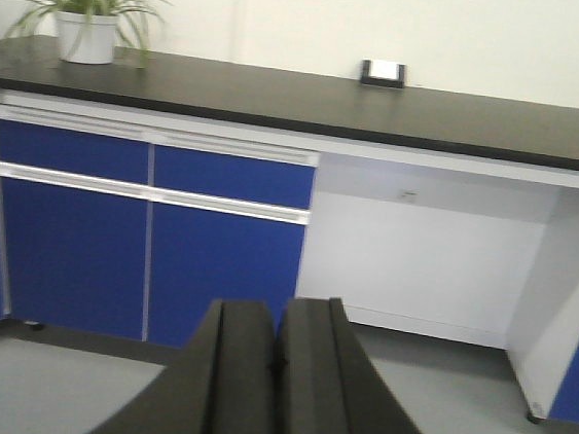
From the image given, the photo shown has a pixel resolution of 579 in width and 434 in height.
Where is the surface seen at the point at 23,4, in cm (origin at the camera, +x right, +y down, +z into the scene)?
(-89.1, -71.1, 167.8)

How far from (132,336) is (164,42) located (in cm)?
101.0

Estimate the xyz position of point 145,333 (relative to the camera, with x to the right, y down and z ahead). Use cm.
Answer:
(-39.9, 32.3, 140.9)

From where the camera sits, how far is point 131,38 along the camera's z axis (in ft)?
5.752

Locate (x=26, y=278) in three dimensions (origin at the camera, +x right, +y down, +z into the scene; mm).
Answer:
(-720, 167, 1386)

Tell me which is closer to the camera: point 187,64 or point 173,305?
point 173,305

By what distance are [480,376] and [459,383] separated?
8.9cm

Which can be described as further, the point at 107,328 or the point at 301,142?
the point at 107,328

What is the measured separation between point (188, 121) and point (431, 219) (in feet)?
2.663

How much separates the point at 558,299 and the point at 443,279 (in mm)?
339

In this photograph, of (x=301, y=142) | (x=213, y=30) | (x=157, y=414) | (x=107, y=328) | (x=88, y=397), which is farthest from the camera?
(x=213, y=30)

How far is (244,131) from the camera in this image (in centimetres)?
113.7

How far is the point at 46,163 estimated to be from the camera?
1.245 metres

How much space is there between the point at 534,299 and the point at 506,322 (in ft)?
0.560

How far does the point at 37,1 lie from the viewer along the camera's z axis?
1.477m

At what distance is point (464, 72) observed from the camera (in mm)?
1712

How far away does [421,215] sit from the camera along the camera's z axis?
5.124 ft

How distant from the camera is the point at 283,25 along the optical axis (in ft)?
5.608

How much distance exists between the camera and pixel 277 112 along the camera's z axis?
114.7cm

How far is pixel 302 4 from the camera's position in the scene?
1.678 meters

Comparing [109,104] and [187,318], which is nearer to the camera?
[109,104]

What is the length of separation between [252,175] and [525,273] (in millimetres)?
941

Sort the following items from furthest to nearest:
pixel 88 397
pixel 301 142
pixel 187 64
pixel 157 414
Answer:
pixel 187 64
pixel 88 397
pixel 301 142
pixel 157 414
